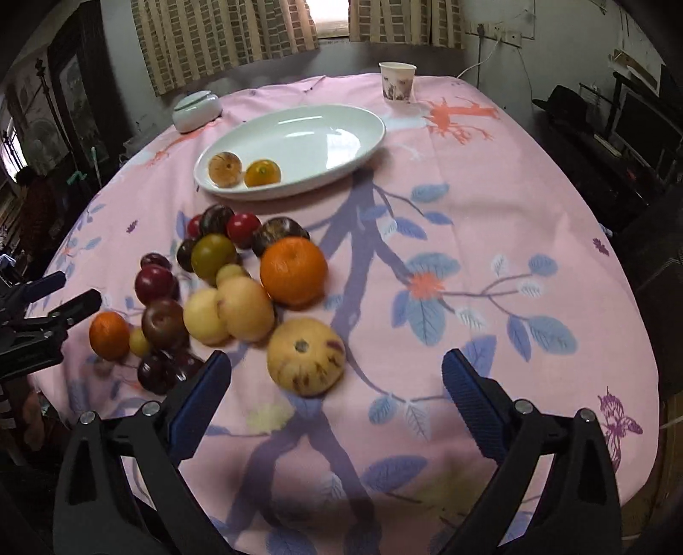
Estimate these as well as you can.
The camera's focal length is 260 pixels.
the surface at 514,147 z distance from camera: 10.7 inches
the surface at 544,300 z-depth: 6.0 inches
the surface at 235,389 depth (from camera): 6.0 inches
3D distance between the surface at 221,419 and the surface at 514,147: 17.5 inches
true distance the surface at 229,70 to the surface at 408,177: 50.5 inches
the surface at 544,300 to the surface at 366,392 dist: 5.8 inches
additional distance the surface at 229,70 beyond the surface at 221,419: 30.1 inches
